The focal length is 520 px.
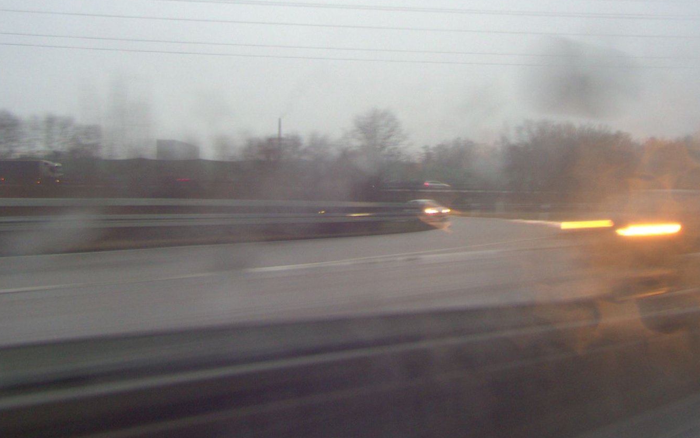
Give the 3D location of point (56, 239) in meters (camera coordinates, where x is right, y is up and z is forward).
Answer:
(-7.09, -0.46, 12.23)

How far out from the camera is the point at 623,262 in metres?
11.7

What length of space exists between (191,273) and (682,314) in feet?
21.4

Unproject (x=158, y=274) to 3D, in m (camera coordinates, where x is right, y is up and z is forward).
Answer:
(-3.06, -0.85, 8.17)

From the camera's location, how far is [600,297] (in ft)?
16.9

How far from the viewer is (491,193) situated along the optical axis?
55.7 m

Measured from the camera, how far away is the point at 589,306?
498 centimetres

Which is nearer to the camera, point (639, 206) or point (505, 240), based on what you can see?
point (639, 206)

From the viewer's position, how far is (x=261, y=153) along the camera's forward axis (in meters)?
34.0

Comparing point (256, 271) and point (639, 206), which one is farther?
point (639, 206)

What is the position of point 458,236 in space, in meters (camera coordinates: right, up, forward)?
(3.21, -0.48, 15.57)

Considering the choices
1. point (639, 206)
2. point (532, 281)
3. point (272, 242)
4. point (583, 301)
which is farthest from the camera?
point (272, 242)

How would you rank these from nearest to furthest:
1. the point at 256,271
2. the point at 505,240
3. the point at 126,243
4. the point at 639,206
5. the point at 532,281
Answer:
1. the point at 532,281
2. the point at 256,271
3. the point at 639,206
4. the point at 126,243
5. the point at 505,240

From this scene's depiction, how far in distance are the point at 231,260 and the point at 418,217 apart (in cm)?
1775

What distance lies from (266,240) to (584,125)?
40.8 feet

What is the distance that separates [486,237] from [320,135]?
13.1 meters

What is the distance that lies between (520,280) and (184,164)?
45.8ft

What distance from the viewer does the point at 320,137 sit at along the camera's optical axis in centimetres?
2538

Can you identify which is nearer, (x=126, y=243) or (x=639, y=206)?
(x=639, y=206)

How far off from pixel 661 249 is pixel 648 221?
0.61m

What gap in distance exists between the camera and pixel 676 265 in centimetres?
1116

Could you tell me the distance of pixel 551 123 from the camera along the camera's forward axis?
4347 millimetres

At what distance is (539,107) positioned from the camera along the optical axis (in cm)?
447
